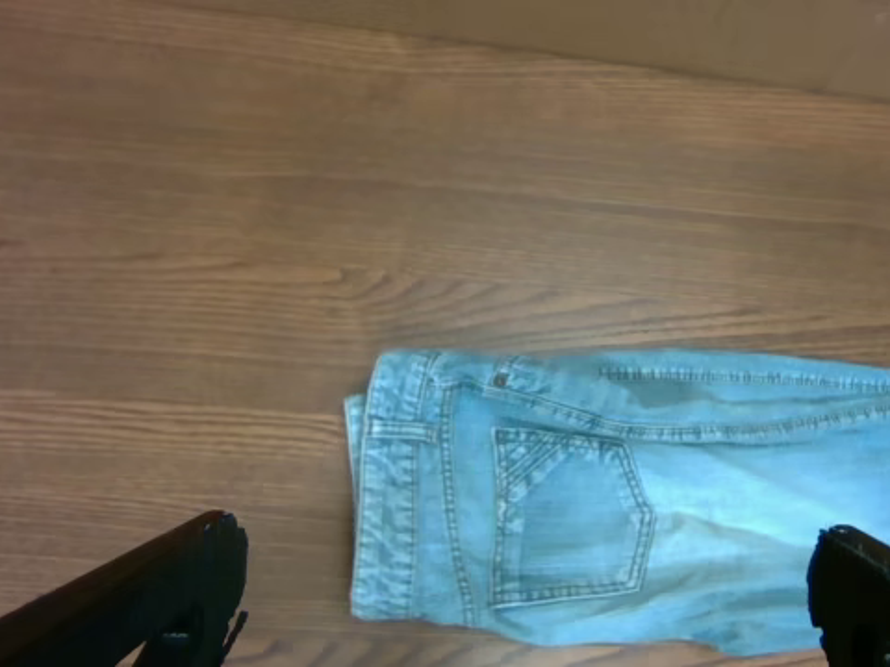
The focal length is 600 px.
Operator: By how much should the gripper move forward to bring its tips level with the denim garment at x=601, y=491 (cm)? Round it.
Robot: 29 cm.
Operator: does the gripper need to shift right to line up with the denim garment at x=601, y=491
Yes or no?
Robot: Yes.
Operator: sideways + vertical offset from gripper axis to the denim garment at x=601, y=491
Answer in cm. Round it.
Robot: Right by 5 cm, then down by 24 cm.
